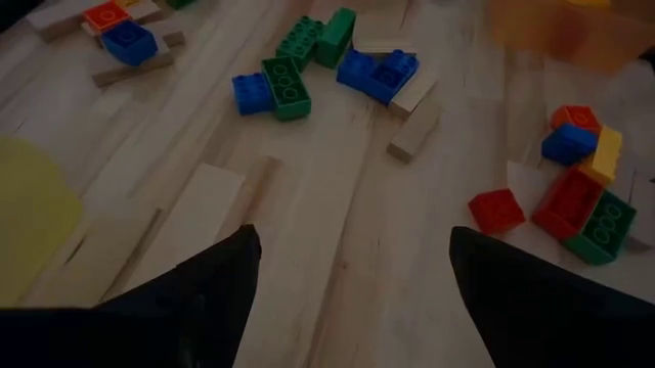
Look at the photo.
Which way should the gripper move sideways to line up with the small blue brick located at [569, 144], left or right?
right
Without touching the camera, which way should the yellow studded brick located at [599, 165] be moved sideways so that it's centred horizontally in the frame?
left
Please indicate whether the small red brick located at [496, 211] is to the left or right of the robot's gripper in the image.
right
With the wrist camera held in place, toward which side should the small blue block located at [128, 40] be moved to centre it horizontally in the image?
right
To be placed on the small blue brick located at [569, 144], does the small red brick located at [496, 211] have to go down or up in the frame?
up
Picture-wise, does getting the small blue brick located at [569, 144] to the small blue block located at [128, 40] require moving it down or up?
up
